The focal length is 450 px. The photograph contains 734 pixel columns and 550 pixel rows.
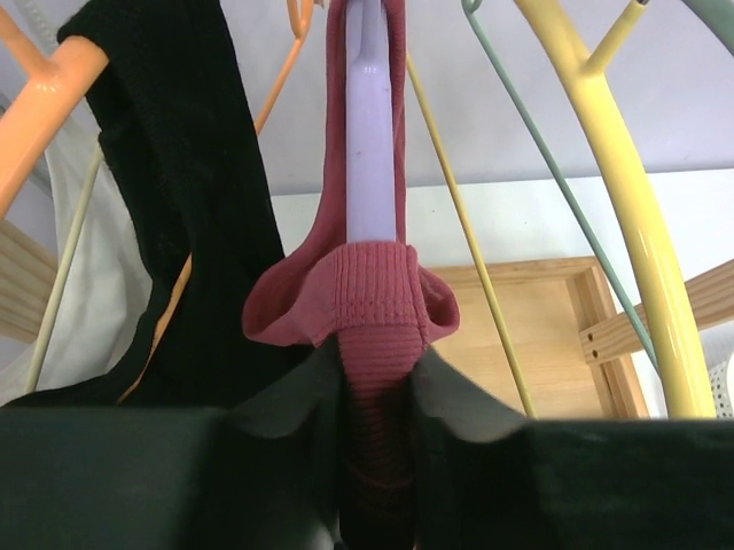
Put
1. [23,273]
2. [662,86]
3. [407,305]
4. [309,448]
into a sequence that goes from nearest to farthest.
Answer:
[309,448]
[407,305]
[23,273]
[662,86]

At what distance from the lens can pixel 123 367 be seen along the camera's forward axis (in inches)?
7.24

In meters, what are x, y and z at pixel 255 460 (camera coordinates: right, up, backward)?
(-0.012, -0.019, -0.045)

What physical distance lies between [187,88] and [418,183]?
57.6 centimetres

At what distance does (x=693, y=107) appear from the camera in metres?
0.62

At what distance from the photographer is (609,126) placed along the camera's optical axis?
11.7 cm

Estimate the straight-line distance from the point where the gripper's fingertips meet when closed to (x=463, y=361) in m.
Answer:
0.47

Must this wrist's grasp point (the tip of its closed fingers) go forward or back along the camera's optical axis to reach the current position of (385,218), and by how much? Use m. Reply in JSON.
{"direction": "back", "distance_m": 0.026}

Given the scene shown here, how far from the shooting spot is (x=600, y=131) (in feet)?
0.39

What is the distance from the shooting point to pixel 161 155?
0.15m

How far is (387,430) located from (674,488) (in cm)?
8.0

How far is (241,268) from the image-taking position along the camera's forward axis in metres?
0.23

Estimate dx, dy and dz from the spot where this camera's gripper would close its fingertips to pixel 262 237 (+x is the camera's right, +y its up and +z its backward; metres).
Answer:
(-0.058, 0.039, -0.082)

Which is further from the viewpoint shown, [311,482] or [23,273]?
[23,273]

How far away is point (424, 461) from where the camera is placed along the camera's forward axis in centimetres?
8.3

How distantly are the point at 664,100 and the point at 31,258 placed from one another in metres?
0.72

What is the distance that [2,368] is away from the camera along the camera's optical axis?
20.8 centimetres

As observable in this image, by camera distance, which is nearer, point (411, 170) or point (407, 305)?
point (407, 305)

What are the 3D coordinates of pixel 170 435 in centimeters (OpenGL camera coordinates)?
(-1.5, -1.2, -3.3)

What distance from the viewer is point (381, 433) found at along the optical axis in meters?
0.10

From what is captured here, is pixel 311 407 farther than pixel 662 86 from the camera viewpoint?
No

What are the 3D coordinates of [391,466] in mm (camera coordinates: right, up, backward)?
(4, -45, -104)

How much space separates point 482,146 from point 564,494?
2.168 ft

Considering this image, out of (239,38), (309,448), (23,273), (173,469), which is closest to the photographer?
(173,469)

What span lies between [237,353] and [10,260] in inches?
4.36

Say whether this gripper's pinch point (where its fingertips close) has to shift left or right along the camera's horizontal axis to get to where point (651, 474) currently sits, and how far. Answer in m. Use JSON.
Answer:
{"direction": "right", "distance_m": 0.019}

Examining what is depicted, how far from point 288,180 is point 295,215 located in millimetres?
54
